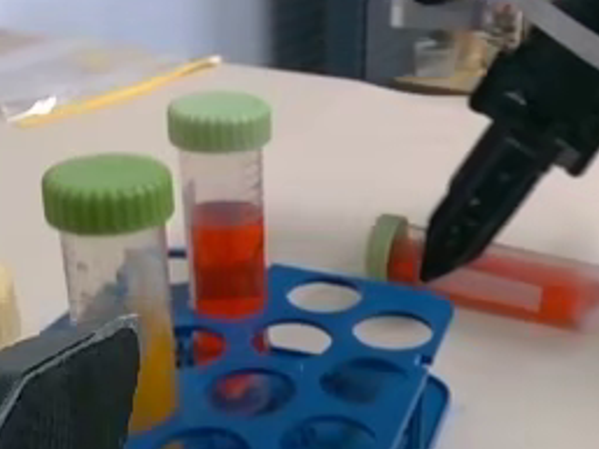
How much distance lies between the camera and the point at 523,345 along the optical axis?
38.8 cm

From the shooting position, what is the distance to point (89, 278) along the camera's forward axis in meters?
0.246

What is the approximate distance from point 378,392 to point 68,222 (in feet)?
0.359

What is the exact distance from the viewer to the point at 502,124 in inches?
15.30

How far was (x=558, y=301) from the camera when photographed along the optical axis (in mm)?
398

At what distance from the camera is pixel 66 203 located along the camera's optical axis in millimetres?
237

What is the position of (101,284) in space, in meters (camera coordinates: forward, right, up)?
(0.247, -0.051, -0.016)

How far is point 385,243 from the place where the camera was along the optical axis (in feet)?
1.386

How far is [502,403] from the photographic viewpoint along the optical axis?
349 millimetres

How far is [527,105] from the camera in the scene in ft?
1.257

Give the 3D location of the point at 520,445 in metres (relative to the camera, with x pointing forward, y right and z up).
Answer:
(0.325, 0.080, -0.080)

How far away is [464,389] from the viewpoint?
357 mm

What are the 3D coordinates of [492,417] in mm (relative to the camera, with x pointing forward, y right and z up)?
(341, 74, -73)

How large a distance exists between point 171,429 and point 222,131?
9.5 cm
